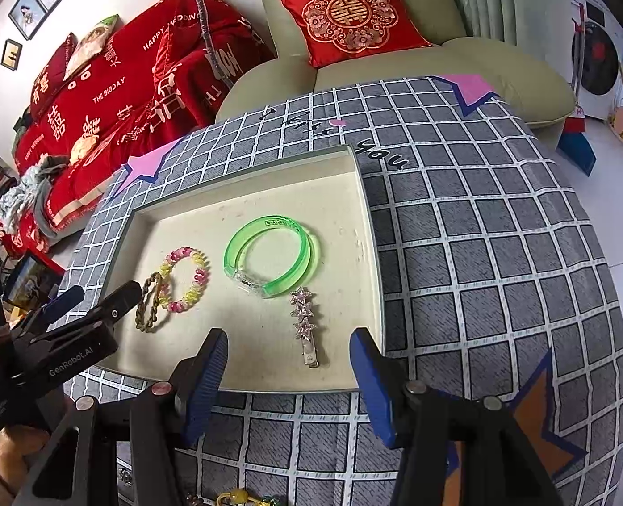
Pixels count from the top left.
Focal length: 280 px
(1) Who's farther from the camera here, the surface at (x=235, y=336) or the surface at (x=94, y=240)?
Solution: surface at (x=94, y=240)
(2) Guess how far the surface at (x=282, y=292) is from the lens. Answer in metres. Number only.
Solution: 0.217
(3) Work out how far the surface at (x=512, y=230) is from the camera's viewpoint. Answer in metres. Number only.
Solution: 0.192
(4) How far off is the surface at (x=175, y=432) from whoever took this picture, in metres? Number only.
Solution: 0.057
(5) Estimate the true distance between the surface at (x=512, y=230) and the surface at (x=235, y=336). Answer in metres. Number only.
Solution: 0.254
(6) In this picture, how far from the camera is the surface at (x=460, y=66), in metres? Number only.
Solution: 0.520
(7) What's the depth to the surface at (x=162, y=354), in metres? Number only.
Solution: 0.216
